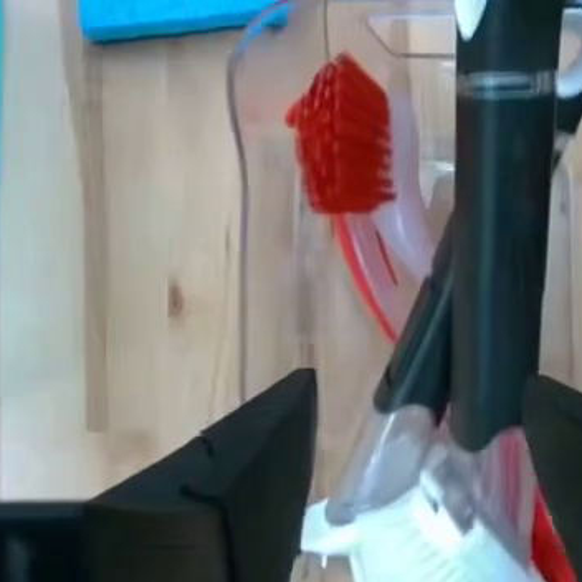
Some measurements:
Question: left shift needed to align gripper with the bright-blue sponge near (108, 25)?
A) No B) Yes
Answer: B

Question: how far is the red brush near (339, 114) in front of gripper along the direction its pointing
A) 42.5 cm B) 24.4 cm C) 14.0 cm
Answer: C

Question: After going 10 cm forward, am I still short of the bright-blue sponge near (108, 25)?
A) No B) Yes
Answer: B

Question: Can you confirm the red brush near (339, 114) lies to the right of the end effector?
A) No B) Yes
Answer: A

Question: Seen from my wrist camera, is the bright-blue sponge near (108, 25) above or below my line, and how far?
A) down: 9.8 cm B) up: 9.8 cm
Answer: B

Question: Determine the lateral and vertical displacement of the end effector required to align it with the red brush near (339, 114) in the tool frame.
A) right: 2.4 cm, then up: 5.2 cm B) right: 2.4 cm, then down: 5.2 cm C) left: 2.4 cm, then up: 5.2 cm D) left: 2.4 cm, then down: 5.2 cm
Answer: C

